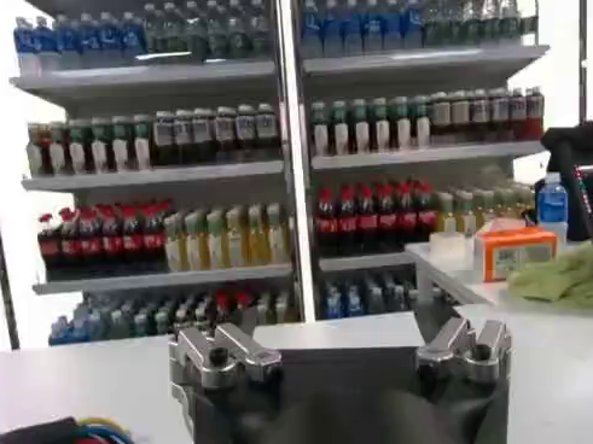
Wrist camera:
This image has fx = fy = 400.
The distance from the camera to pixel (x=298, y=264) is 1.3 m.
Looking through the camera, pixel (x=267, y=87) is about 1.6 m away.
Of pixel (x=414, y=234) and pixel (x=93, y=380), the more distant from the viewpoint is pixel (x=414, y=234).
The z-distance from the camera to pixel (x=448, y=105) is 1.4 m.
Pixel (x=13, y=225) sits 2.1 m from the camera.
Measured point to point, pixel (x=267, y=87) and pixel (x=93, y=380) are 1.3 m apart.
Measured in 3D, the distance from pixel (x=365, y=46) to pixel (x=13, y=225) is 1.9 m.
